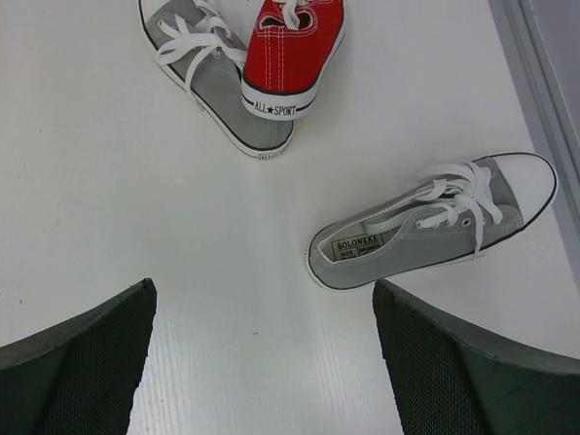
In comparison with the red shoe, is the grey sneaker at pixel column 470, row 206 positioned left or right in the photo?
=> right
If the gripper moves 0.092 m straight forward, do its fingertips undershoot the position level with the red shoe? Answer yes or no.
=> yes
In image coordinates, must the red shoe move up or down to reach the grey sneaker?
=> down
